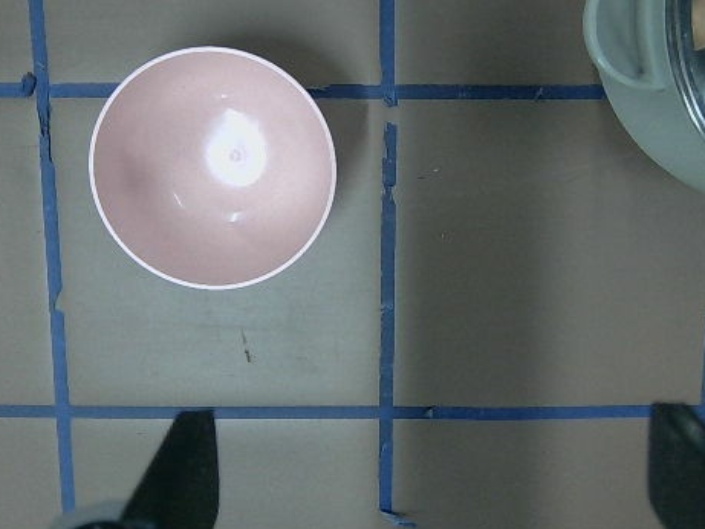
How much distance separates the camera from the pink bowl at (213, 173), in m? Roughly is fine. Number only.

0.49

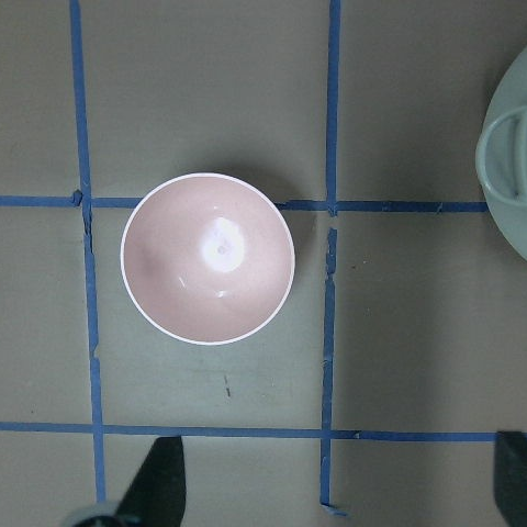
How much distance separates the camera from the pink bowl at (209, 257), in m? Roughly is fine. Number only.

0.49

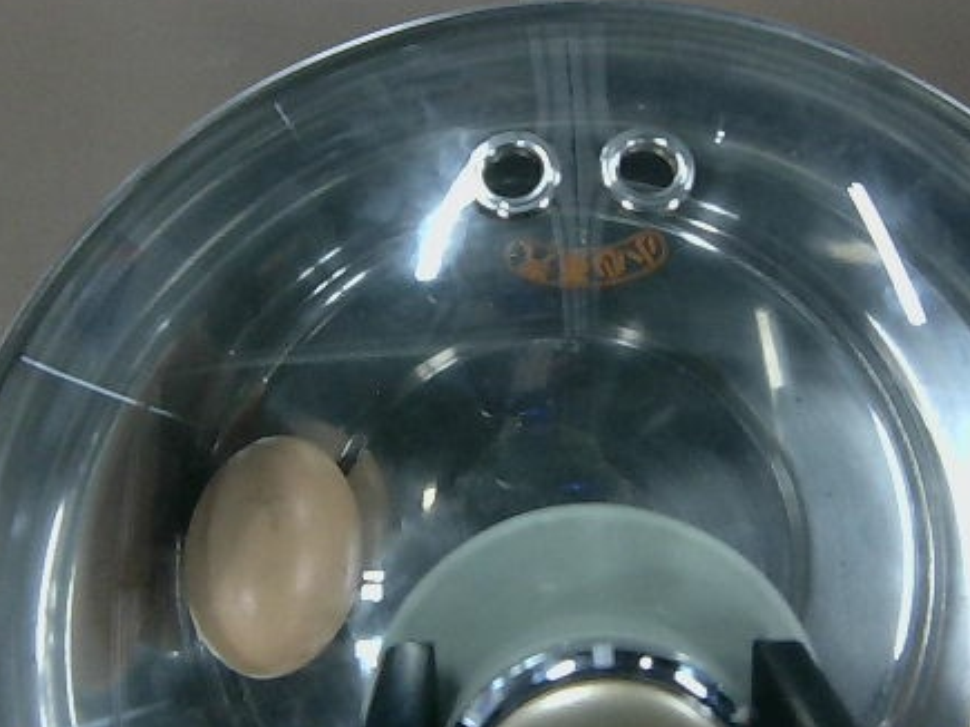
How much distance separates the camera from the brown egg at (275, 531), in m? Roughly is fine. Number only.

0.25

